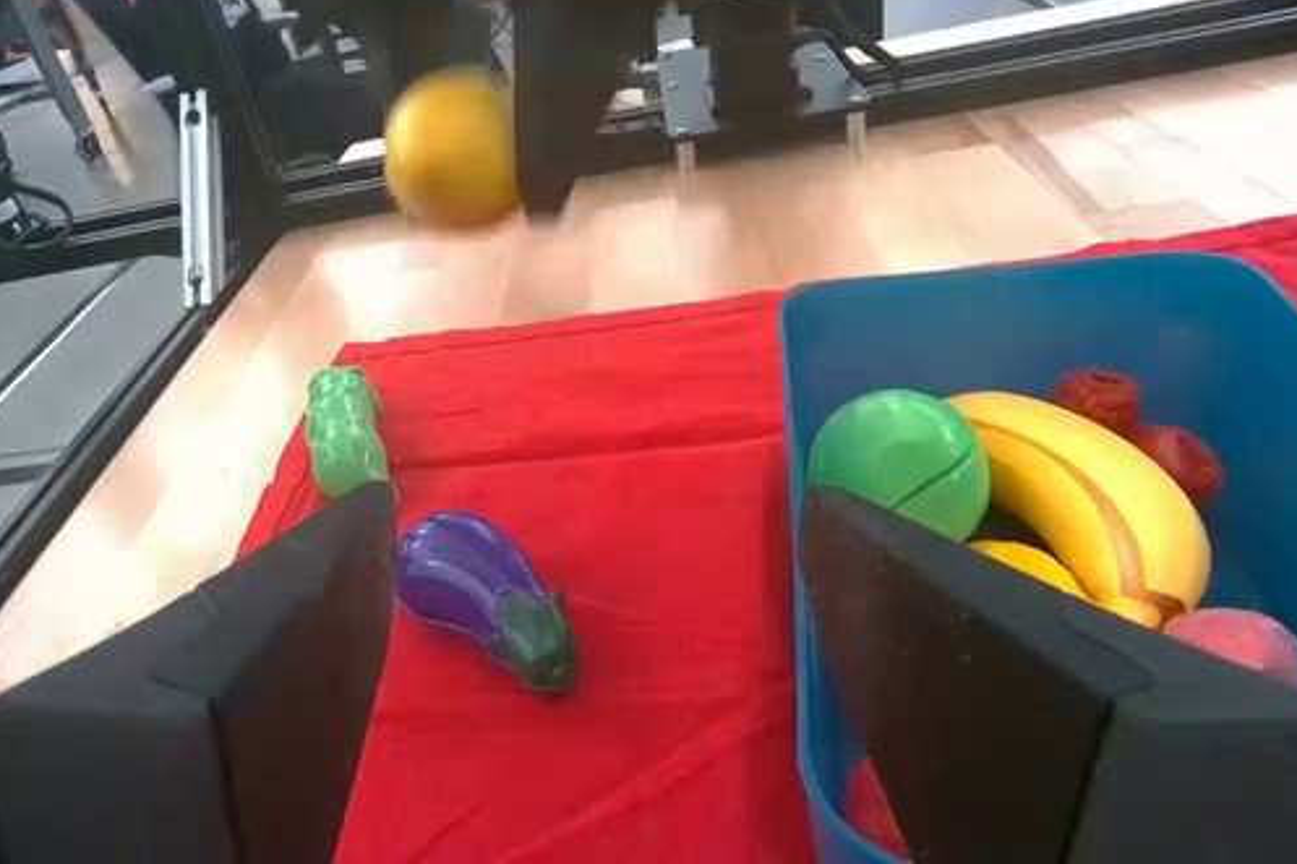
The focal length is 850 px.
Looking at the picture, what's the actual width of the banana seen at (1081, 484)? 34 millimeters
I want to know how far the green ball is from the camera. 230 millimeters
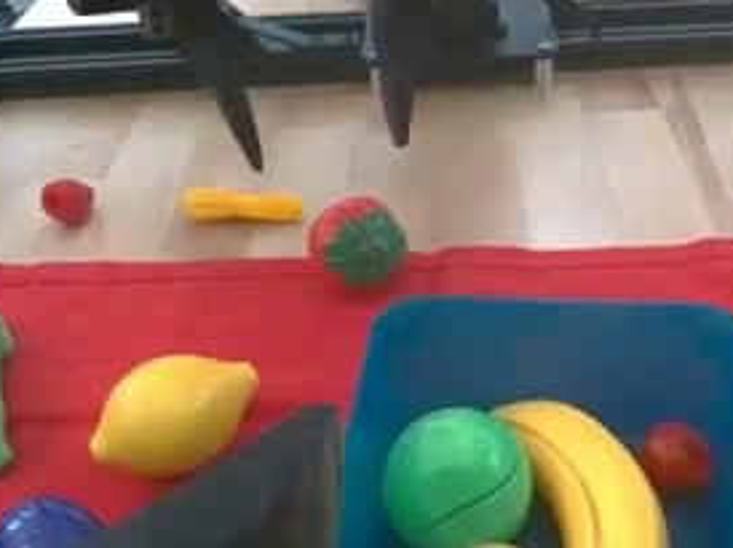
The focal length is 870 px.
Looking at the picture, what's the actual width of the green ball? 47 millimeters
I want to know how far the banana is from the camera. 279 millimeters
